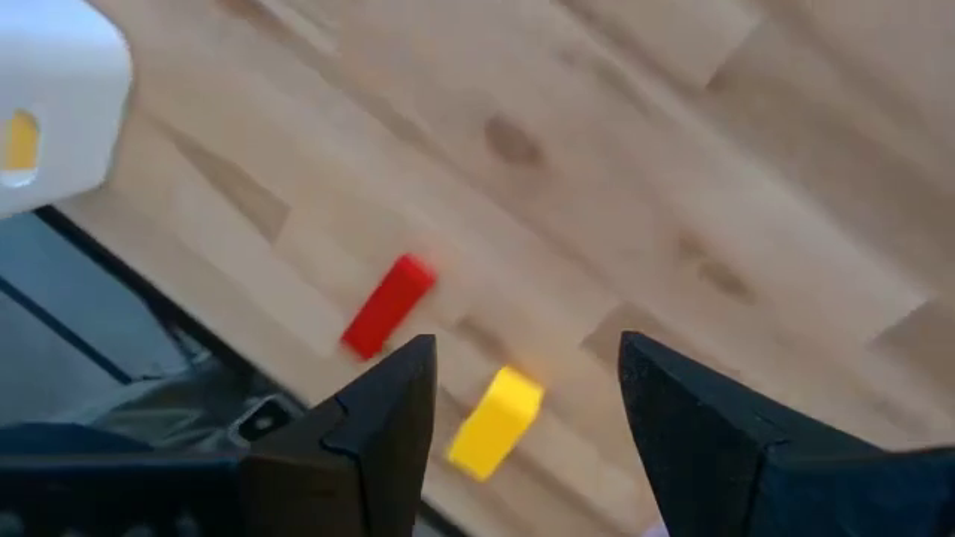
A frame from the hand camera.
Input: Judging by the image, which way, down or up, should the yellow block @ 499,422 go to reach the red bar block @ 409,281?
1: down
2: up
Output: 2: up
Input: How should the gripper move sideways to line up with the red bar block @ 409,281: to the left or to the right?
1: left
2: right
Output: 1: left
